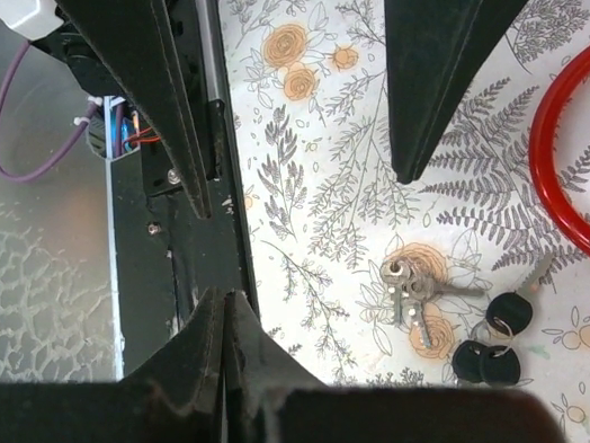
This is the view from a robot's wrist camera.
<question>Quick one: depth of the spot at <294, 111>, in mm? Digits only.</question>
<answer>393</answer>
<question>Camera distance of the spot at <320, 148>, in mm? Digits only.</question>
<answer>377</answer>
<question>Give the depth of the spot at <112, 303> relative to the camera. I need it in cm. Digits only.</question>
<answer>41.0</answer>
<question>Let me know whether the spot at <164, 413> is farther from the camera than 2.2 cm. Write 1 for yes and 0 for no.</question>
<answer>1</answer>
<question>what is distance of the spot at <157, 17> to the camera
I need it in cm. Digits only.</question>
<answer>9.9</answer>
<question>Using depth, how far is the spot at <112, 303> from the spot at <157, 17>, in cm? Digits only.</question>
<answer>35.7</answer>
